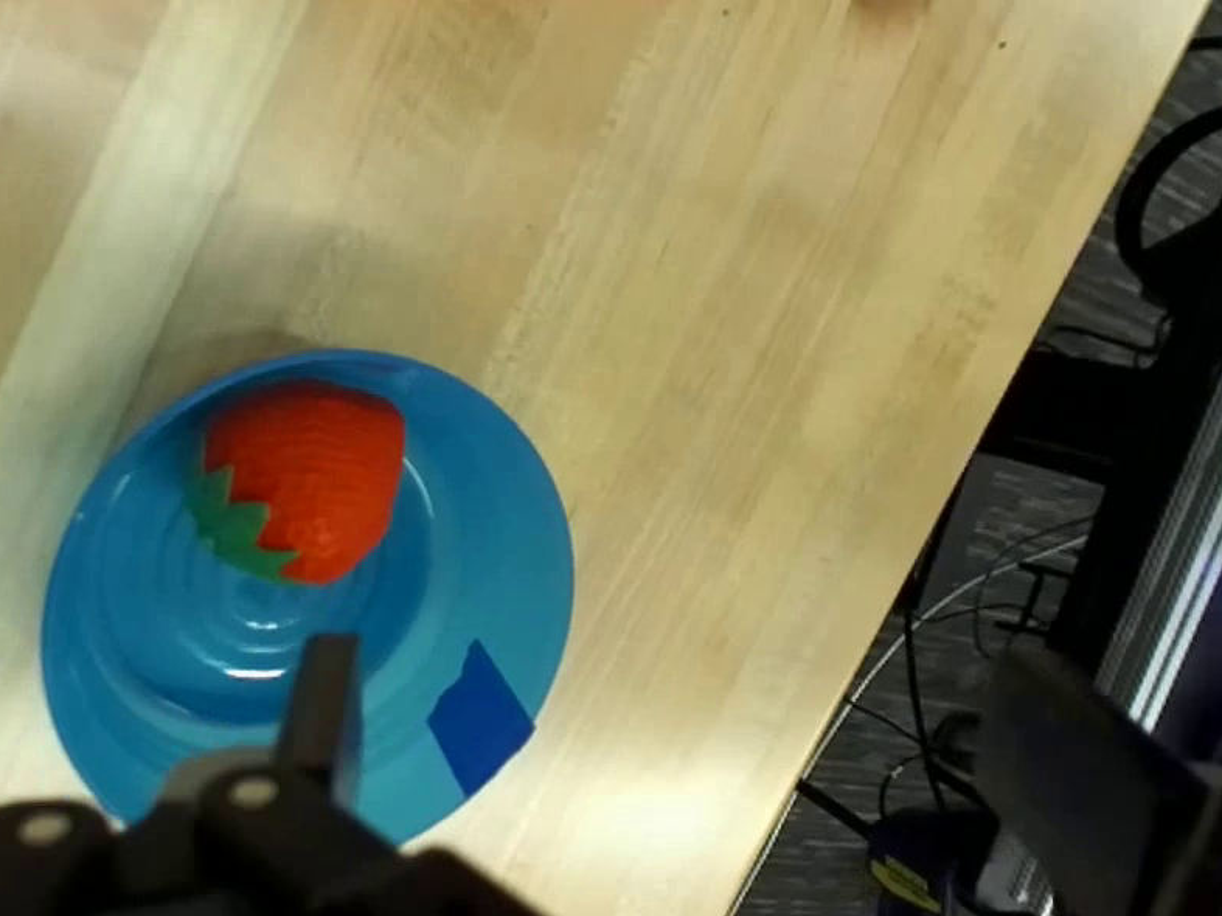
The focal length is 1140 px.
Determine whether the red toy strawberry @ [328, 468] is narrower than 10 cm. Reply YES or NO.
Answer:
YES.
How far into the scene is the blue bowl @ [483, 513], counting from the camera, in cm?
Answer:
28.7 cm.
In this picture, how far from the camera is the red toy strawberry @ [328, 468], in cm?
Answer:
24.3 cm.
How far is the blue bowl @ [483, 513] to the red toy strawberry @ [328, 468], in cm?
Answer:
5.6 cm.
